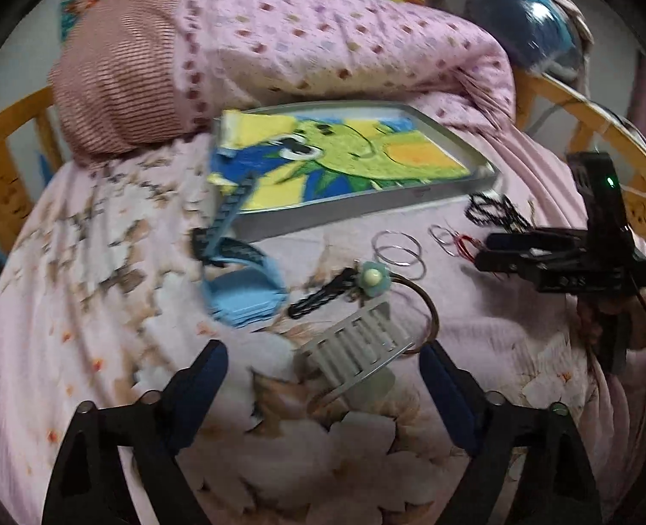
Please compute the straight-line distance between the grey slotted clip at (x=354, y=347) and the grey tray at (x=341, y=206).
~0.142 metres
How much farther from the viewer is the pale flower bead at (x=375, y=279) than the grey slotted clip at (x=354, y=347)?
~0.059 metres
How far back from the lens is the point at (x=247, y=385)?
~0.139 metres
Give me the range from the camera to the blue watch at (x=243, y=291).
~0.175 metres
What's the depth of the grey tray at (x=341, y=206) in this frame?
~0.228 metres
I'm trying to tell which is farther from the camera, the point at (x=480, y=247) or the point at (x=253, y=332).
the point at (x=480, y=247)
